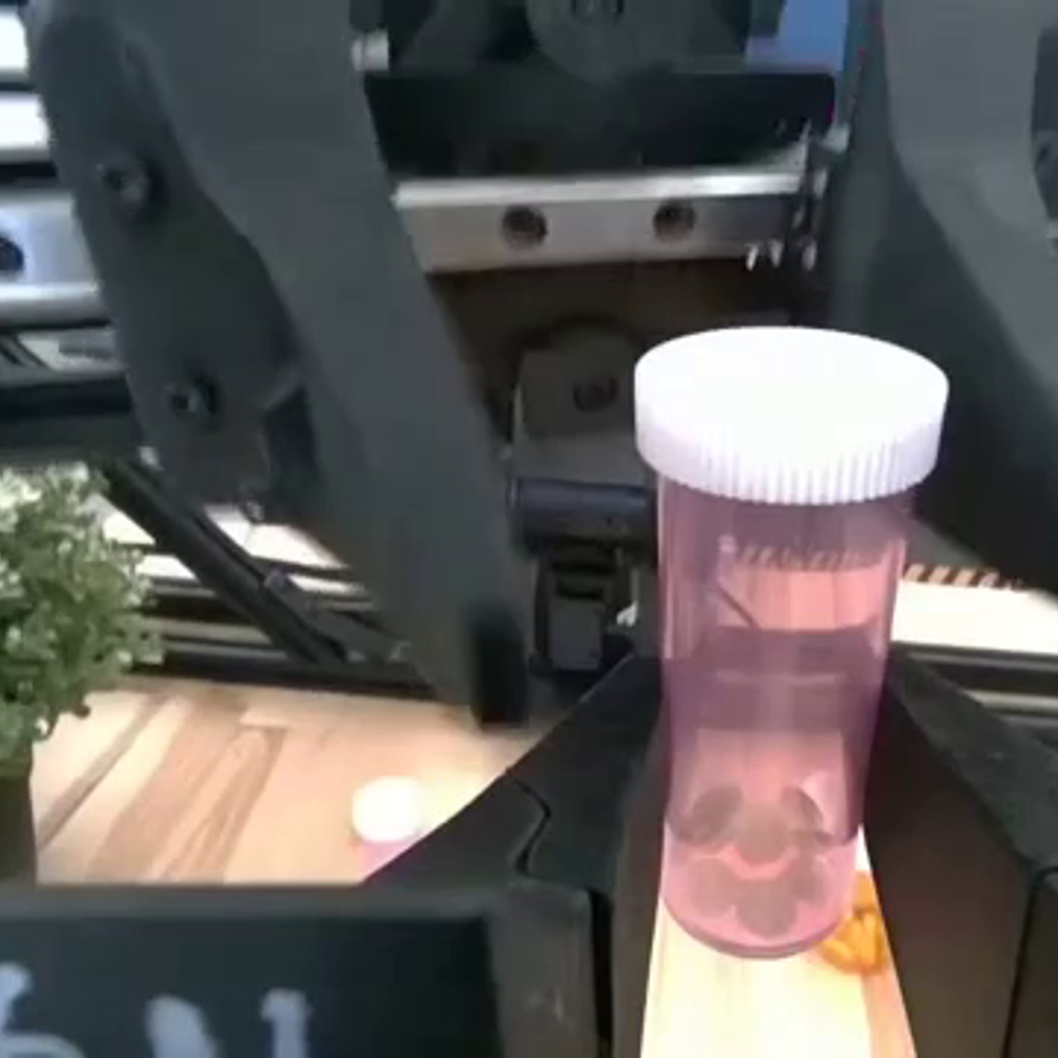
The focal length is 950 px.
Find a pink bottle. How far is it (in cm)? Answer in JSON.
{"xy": [786, 412], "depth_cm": 7.6}
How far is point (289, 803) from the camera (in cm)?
44.9
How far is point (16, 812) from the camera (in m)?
0.36
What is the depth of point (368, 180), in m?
0.08
